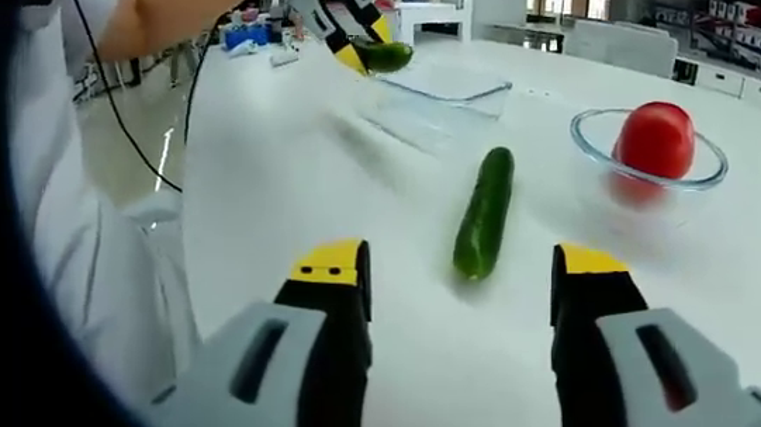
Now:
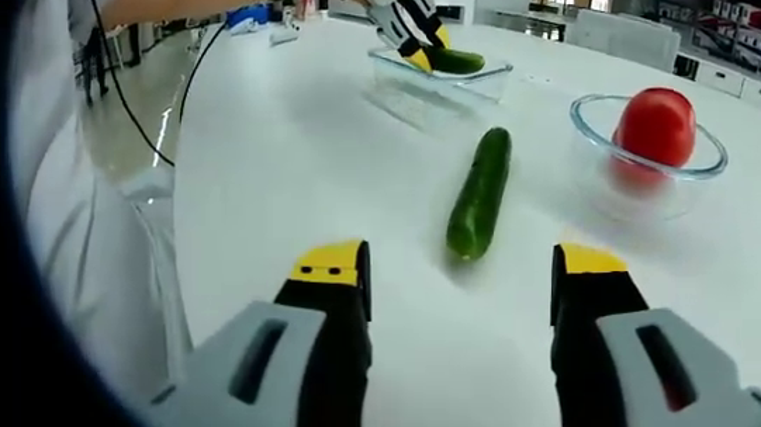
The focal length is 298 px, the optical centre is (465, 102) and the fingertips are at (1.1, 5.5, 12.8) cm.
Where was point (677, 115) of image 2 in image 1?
[675, 129]
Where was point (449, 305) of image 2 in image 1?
[456, 321]
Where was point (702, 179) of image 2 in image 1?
[703, 189]
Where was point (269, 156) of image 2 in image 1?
[274, 179]
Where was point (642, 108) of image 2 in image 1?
[640, 124]
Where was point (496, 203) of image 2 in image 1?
[500, 223]
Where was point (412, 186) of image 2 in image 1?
[418, 207]
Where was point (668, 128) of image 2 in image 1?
[667, 142]
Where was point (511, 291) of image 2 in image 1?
[515, 306]
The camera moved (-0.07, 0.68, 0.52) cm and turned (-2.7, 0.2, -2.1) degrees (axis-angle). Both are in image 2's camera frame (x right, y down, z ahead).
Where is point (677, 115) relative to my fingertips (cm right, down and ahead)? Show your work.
In image 1: (675, 129)
Lens distortion: too large to triangulate
Depth by eye ≈ 17.7 cm
Right of the camera ≈ 15.4 cm
Down from the camera ≈ 1.0 cm
From the fingertips = (right, down, depth) − fingertips = (15.4, 1.0, 17.7) − (1.1, 5.5, 12.8) = (14.3, -4.5, 4.9) cm
If I closed now, would that point be between the fingertips? no
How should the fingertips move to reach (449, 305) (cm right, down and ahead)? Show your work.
In image 1: (456, 321)
Lens distortion: too large to triangulate
Depth by eye ≈ 14.0 cm
Right of the camera ≈ -0.9 cm
Down from the camera ≈ 11.5 cm
From the fingertips = (right, down, depth) − fingertips = (-0.9, 11.5, 14.0) − (1.1, 5.5, 12.8) = (-2.0, 6.0, 1.2) cm
If I closed now, would that point be between the fingertips? no
